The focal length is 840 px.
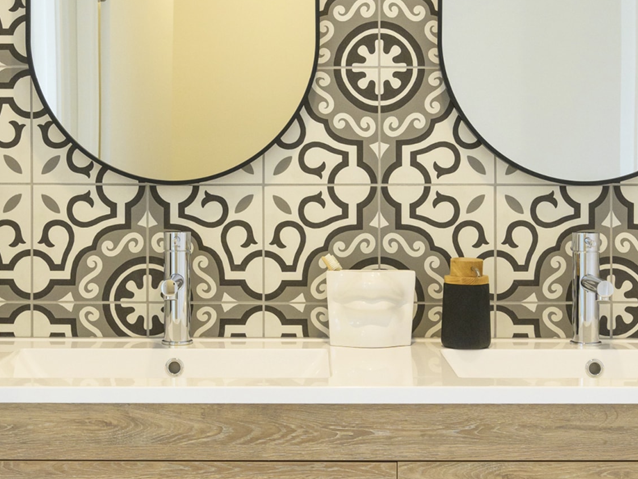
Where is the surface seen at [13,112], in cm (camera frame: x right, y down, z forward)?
(-58, -24, 159)

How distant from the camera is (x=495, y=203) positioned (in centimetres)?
159

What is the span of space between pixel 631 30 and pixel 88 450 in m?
1.21

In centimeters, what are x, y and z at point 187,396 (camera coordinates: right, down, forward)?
(-18, 21, 114)

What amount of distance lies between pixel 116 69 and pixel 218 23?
0.69 ft

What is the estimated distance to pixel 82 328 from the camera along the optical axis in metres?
1.59

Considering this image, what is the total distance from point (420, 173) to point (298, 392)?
604 millimetres

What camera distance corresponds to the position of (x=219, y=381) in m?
1.20

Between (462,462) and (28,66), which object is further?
(28,66)

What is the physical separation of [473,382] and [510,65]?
2.22 feet

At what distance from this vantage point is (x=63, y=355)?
1.48m

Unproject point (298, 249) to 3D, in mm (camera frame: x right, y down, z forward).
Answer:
(-40, 20, 1600)

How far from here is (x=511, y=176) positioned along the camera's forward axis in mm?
1592

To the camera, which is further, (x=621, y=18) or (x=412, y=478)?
(x=621, y=18)

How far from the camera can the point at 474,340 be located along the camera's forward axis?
57.7 inches

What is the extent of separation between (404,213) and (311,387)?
54 cm

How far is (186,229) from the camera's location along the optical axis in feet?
5.25

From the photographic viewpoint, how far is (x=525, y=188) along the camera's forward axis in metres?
1.59

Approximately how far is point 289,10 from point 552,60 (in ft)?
1.64

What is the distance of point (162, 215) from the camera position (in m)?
1.60
